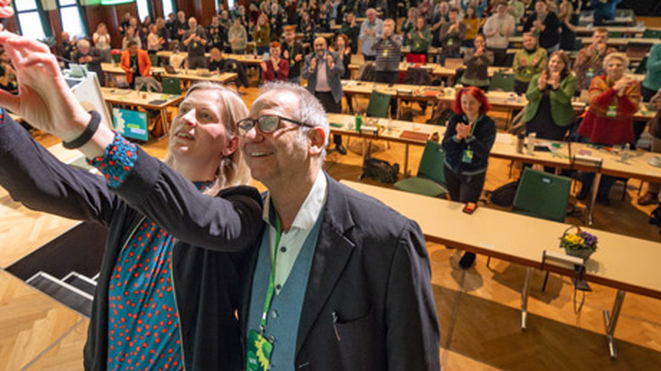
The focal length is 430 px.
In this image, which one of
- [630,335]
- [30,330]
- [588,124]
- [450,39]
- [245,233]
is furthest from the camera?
[450,39]

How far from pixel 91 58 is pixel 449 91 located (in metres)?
7.71

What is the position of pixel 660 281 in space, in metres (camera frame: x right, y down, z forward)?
(2.07, 0.60, 2.91)

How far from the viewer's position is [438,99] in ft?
22.8

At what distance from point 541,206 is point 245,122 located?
354 cm

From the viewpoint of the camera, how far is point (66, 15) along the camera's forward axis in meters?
14.4

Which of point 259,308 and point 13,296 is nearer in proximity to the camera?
point 259,308

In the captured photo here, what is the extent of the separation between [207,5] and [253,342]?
69.3 feet

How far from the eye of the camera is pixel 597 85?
17.9 ft

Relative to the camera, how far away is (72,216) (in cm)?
139

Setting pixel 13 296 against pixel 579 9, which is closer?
pixel 13 296

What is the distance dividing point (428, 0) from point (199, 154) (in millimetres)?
18308

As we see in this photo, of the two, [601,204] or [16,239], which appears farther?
[601,204]

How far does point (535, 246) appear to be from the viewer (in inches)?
129

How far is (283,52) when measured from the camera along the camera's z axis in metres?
8.51

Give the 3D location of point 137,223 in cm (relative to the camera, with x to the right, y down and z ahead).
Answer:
(-67, 13, 146)

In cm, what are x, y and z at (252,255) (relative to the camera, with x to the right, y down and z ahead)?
(-26, 23, 144)

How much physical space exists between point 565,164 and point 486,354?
2.44 meters

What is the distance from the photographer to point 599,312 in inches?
155

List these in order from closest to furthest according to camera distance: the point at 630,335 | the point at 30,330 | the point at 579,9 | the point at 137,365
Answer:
the point at 137,365 → the point at 30,330 → the point at 630,335 → the point at 579,9

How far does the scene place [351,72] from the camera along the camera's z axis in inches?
404

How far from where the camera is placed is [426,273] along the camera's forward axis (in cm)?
142

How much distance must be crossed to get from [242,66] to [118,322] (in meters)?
10.0
